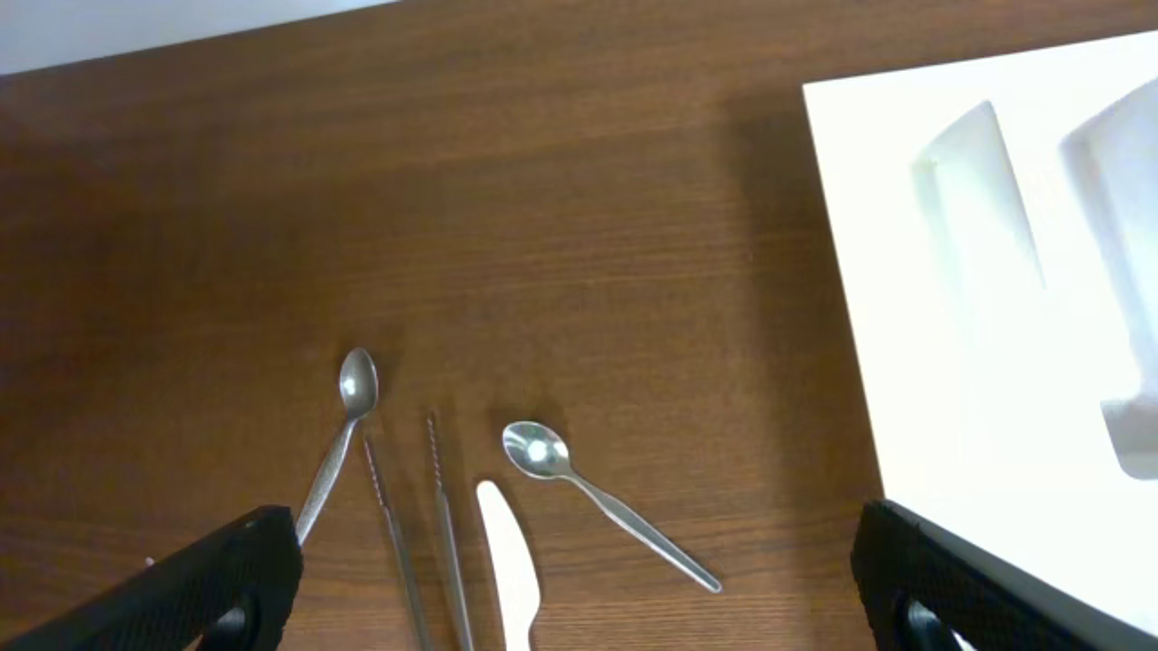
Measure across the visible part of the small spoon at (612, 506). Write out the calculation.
Real span ≈ 14.4 cm
Edges: (506, 427), (721, 588)
Apparent span = √((721 - 506)² + (588 - 427)²) = 269 px
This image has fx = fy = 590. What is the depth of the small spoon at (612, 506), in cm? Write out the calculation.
Distance = focal length × real span / apparent span = 590 × 14.4 / 269 = 31.6 cm
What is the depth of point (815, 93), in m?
0.320
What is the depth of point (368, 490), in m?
0.348
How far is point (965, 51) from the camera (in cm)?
36.2
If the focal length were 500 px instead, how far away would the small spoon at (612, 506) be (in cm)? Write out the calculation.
Distance = focal length × real span / apparent span = 500 × 14.4 / 269 = 26.8 cm
